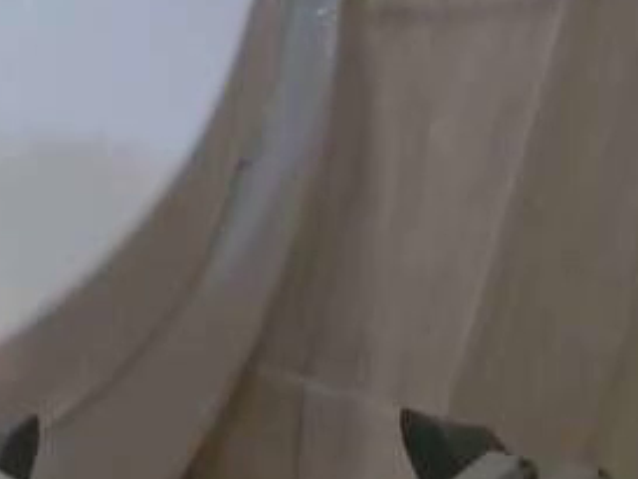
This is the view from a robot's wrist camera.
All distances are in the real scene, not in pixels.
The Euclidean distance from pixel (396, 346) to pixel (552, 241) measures 21 centimeters.
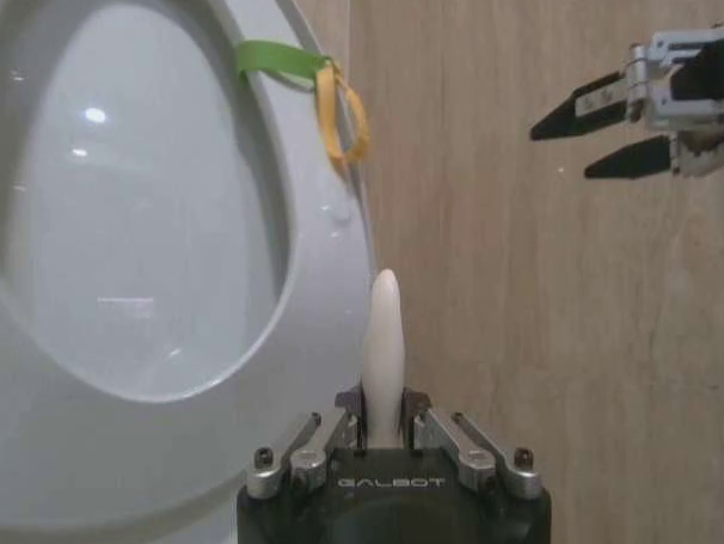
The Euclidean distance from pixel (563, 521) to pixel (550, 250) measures 29 centimeters.
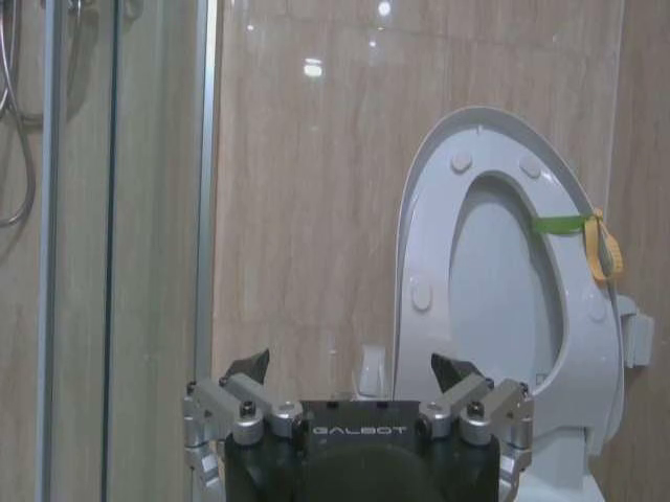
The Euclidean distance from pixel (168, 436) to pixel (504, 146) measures 87 centimeters.
